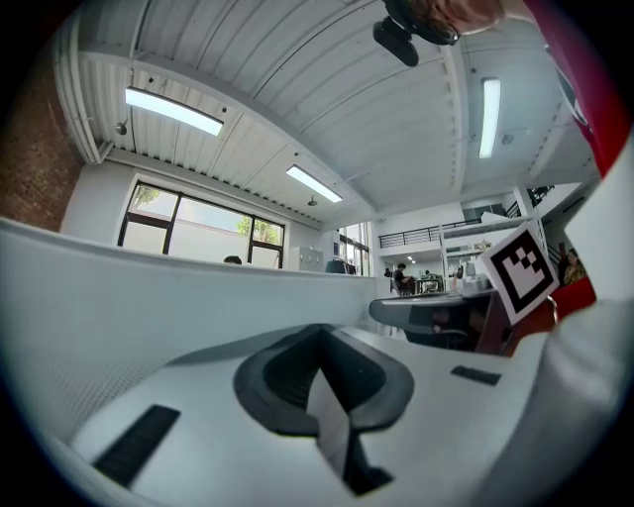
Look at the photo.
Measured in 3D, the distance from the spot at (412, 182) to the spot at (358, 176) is 1.18 metres.
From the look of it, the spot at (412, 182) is 2.58 metres from the camera.
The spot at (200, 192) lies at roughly 2.30 metres from the camera.
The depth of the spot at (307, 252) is 3.63 metres.
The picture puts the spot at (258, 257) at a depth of 3.36 metres.
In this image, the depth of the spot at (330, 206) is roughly 3.73 metres.
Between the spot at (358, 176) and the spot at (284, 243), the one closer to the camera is the spot at (358, 176).
